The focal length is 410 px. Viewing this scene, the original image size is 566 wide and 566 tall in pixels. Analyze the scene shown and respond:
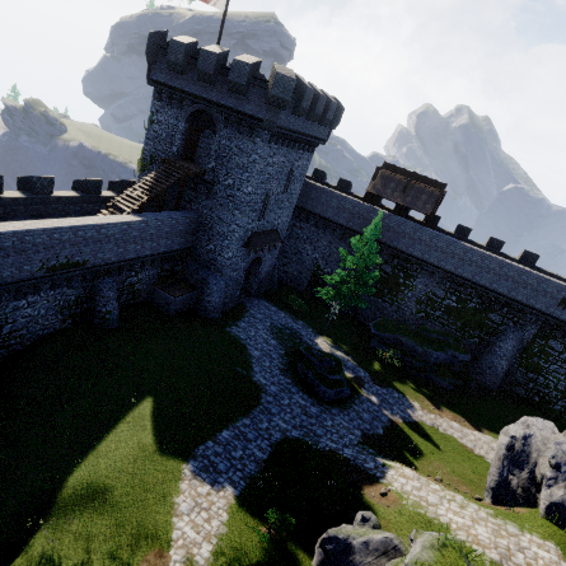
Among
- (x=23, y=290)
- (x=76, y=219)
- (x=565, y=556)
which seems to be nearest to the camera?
(x=565, y=556)

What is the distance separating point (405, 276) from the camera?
39.4 m

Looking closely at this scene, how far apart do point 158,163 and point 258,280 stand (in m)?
13.0

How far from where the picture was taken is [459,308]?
3799 cm

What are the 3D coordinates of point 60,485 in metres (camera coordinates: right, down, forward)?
(-9.25, 8.39, 15.56)

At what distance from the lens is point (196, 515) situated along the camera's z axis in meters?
15.3

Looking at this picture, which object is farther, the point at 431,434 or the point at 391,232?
the point at 391,232

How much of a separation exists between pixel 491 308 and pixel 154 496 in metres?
32.2

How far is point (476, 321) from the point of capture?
37.6 metres

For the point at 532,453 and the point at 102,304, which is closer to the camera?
the point at 532,453

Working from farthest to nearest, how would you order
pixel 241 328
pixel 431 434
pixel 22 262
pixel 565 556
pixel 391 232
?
pixel 391 232 > pixel 241 328 > pixel 431 434 > pixel 22 262 > pixel 565 556

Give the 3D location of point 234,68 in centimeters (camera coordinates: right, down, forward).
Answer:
(-311, -1324, 2645)

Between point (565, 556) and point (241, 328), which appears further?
point (241, 328)

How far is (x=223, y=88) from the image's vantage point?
27.6 meters

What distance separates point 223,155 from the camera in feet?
95.2

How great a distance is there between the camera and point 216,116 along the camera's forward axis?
2861 cm

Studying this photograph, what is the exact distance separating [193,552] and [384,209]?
118 feet

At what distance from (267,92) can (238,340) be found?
16167 millimetres

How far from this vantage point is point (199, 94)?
92.9ft

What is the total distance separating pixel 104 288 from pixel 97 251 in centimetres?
268

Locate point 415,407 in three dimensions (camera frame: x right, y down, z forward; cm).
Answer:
(937, 898, 2921)

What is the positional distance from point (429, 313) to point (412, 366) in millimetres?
7181

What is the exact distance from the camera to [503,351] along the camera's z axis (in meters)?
36.1
